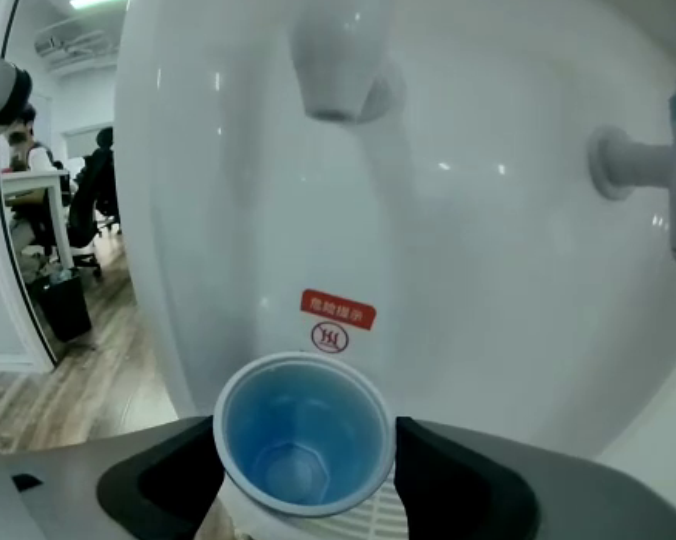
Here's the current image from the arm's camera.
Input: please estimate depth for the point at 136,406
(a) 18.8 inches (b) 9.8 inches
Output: a
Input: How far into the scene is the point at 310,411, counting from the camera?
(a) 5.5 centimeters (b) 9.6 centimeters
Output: b
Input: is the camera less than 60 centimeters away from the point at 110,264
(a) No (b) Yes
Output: a
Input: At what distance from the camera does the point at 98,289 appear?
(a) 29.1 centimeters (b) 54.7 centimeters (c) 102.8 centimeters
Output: c
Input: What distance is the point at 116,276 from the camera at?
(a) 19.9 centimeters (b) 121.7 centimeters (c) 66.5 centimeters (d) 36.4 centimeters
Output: b
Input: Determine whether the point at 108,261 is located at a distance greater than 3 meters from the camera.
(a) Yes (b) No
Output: b
